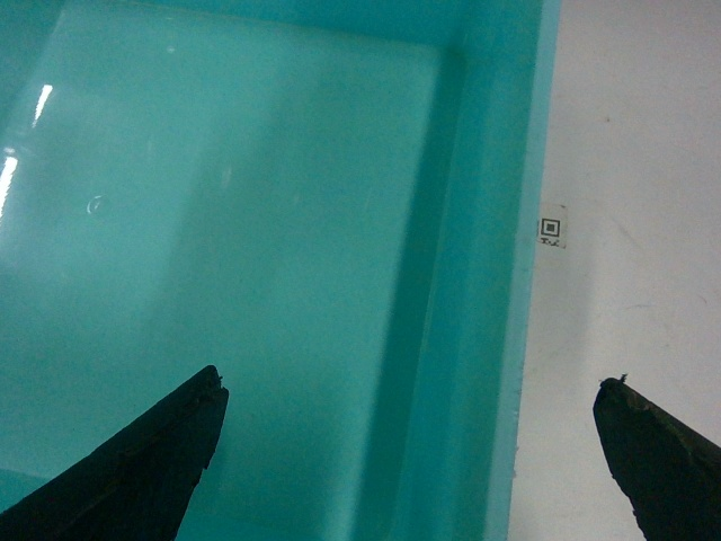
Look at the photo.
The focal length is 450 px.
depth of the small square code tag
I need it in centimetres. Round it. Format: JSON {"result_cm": 20}
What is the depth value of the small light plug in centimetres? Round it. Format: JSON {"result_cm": null}
